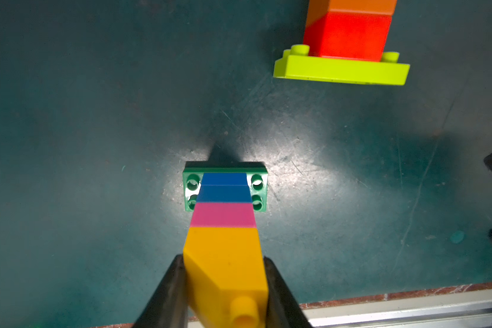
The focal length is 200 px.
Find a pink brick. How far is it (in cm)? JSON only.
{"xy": [213, 214], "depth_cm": 9.1}
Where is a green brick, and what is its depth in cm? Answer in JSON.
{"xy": [193, 173], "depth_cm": 13.0}
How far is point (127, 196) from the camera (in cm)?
15.4
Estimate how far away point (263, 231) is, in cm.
15.9
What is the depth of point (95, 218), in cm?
16.2
